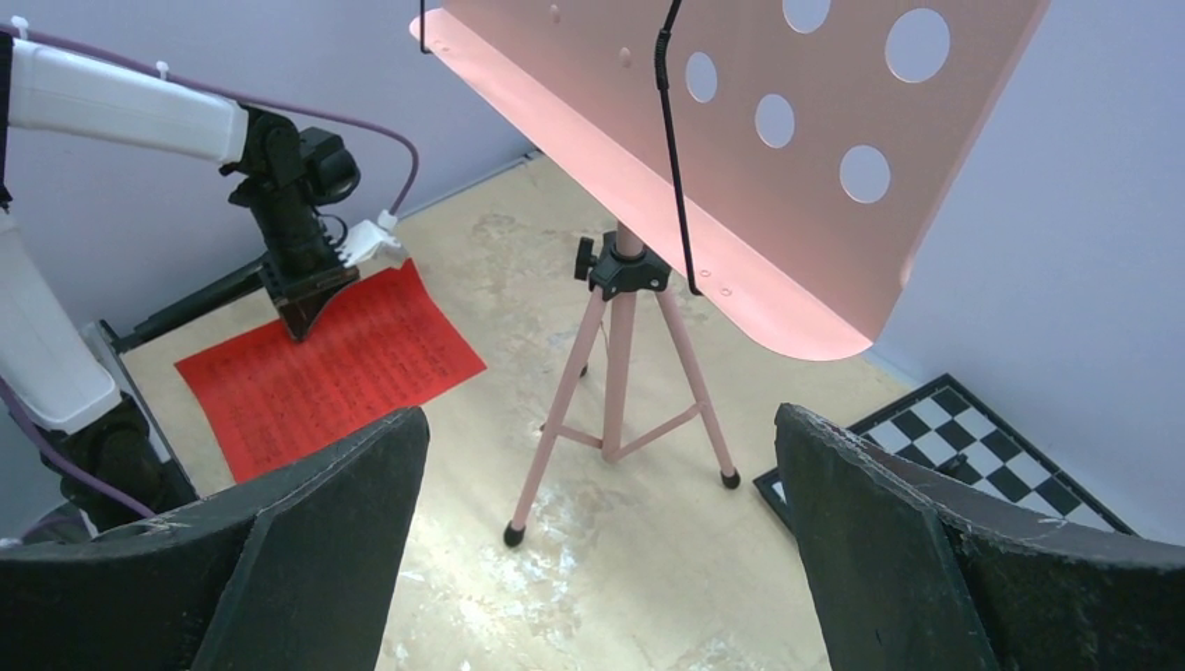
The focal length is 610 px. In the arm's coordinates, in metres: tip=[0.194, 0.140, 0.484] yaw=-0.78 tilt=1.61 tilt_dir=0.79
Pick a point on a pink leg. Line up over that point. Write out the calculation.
Pink leg: at (590, 325)
Where the gripper would land: below the image
Gap right in the image: about -0.001 m
Gap up in the image: about 0.254 m
Image right, in the arm's axes = (cos(yaw), sin(yaw)) = (cos(-0.78), sin(-0.78)) = (0.711, -0.703)
Image up, in the arm's axes = (-sin(yaw), cos(yaw)) = (0.703, 0.711)
Move = gap right * image right + gap up * image up = -0.001 * (0.711, -0.703) + 0.254 * (0.703, 0.711) = (0.178, 0.181) m
New position = tip + move = (0.194, 0.140) + (0.178, 0.181) = (0.372, 0.321) m
Length of the move = sqrt(0.178^2 + 0.181^2) = 0.254 m
Lined up before moving (within 0.02 m)? 0.254 >= 0.02, so no
